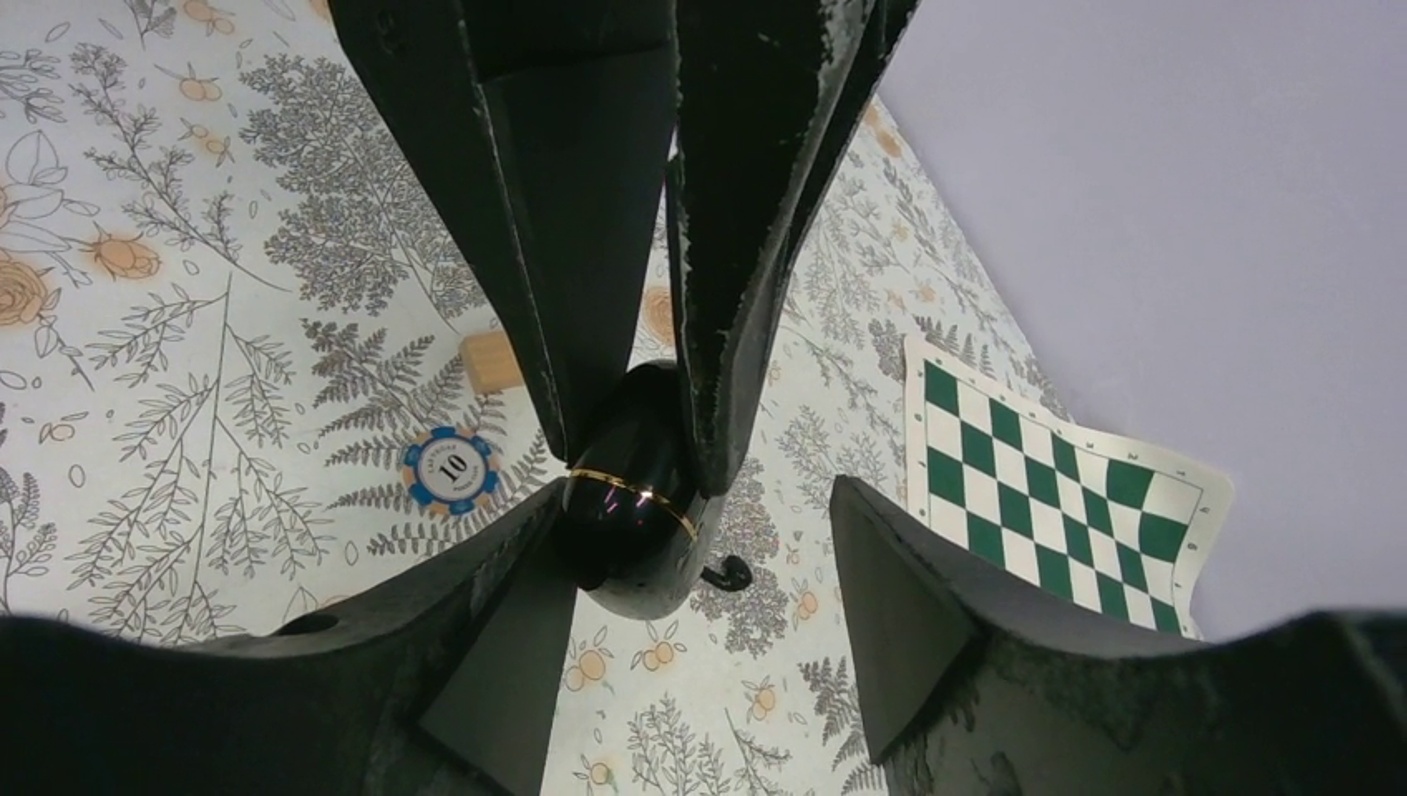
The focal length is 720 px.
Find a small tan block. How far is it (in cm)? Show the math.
Pixel: (485, 349)
Edge pixels: (480, 334), (499, 390)
Span in the image = √((499 - 480)² + (390 - 334)²) = 59 px
True span ≈ 2.8 cm
Distance from the camera = focal length · true span / span in the image = 720 · 2.8 / 59 = 34.2 cm
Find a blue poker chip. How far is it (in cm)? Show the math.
Pixel: (452, 460)
Edge pixels: (402, 470), (498, 470)
Span in the image = 498 - 402 = 96 px
True span ≈ 4.0 cm
Distance from the camera = focal length · true span / span in the image = 720 · 4.0 / 96 = 30.0 cm
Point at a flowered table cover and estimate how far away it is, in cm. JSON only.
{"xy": [241, 299], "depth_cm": 29.3}
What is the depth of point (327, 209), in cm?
32.8
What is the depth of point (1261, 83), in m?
0.488
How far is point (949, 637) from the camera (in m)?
0.077
